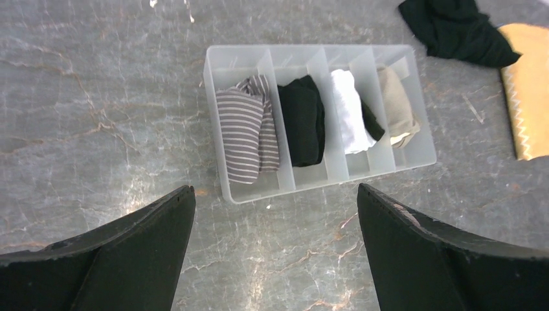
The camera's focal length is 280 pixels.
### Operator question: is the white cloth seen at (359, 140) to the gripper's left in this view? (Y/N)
N

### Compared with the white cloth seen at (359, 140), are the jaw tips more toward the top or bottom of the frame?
bottom

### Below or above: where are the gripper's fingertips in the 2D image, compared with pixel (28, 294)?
above

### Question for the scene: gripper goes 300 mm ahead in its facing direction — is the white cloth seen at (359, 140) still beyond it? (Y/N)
N

